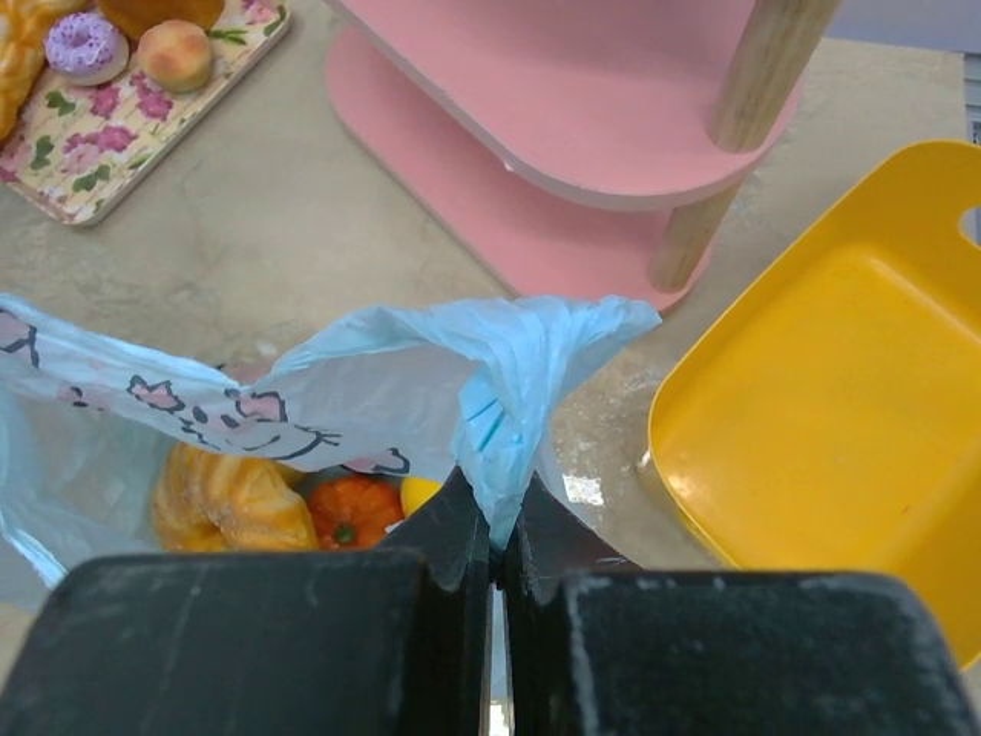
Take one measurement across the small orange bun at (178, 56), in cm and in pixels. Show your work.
Actual size ≈ 6.4 cm
Edge pixels: (137, 56), (212, 56)
Apparent size = 212 - 137 = 75 px
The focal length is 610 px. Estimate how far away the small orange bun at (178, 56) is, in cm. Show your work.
Depth = focal length × actual size / apparent size = 610 × 6.4 / 75 = 52.1 cm
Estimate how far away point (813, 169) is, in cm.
51.0
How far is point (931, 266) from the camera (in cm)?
45.1
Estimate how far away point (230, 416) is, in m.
0.209
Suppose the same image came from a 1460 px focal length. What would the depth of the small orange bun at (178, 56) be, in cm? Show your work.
Depth = focal length × actual size / apparent size = 1460 × 6.4 / 75 = 124.6 cm
